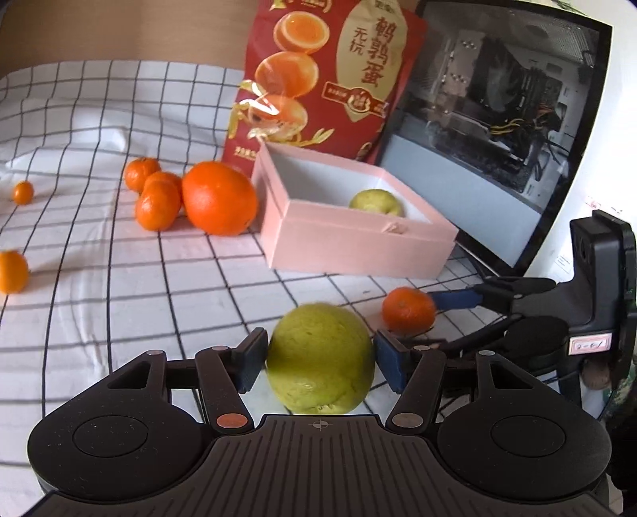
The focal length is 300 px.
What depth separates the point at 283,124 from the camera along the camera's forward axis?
39.6cm

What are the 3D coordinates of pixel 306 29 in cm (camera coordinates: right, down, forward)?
(-1.7, -33.2, 32.9)

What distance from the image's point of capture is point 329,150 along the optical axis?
17.17 inches

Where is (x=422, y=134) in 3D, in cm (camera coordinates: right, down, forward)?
(19.9, -24.7, 51.4)

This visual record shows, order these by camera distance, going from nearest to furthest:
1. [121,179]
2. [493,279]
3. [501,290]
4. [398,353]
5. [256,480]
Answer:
[256,480] < [398,353] < [501,290] < [493,279] < [121,179]

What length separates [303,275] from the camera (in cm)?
27.3

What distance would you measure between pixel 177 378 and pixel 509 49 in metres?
0.580

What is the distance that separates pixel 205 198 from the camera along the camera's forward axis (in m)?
0.241

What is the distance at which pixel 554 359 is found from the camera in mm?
123

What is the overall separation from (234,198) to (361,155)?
28.6 cm

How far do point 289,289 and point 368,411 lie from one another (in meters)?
0.120

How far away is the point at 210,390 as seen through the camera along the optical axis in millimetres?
71

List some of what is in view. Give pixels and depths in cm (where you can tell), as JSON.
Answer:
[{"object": "pink box", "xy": [358, 247], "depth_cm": 27.9}, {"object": "glass-sided computer case", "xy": [506, 115]}, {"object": "green guava", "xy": [321, 358], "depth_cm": 11.6}, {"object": "red snack bag", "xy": [331, 76], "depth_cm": 37.3}]

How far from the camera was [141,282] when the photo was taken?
0.658 ft

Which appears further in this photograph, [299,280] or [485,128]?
[485,128]

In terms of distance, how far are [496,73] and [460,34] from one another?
0.297ft

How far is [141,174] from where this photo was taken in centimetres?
28.9

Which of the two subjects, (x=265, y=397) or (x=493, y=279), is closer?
(x=265, y=397)
